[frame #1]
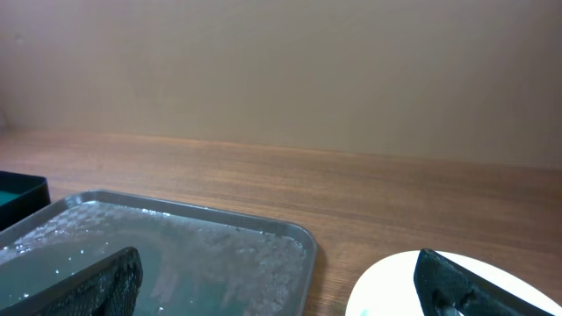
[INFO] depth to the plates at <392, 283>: 29 cm
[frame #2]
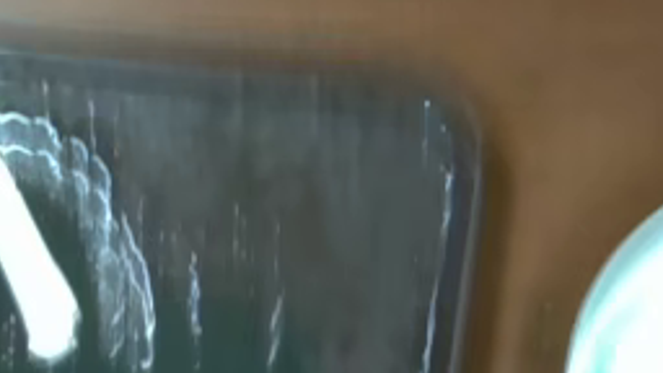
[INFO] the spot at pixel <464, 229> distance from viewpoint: 37 cm
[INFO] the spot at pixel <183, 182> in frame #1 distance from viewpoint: 51 cm
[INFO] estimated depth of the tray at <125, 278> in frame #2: 39 cm
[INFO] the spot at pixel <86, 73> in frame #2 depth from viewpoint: 42 cm
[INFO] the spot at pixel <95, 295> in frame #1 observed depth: 7 cm
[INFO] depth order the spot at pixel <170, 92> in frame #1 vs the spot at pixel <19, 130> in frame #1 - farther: The spot at pixel <19, 130> in frame #1
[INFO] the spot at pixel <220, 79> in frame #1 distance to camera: 61 cm
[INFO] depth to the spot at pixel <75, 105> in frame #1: 74 cm
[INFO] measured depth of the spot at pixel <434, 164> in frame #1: 56 cm
